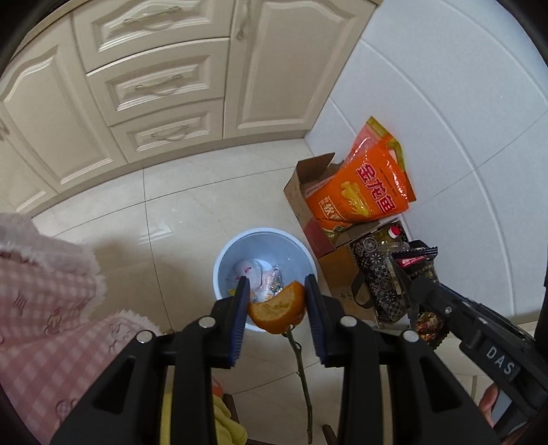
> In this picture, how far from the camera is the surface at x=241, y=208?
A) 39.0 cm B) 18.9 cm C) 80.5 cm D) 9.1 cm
C
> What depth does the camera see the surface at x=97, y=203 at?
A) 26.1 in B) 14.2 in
A
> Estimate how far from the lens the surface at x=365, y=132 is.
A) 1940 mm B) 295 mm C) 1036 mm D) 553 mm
D
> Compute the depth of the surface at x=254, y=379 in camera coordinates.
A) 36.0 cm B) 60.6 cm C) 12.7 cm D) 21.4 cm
B
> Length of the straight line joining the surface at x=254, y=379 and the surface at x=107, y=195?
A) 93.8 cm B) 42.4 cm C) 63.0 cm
A
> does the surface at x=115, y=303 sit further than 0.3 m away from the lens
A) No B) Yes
B
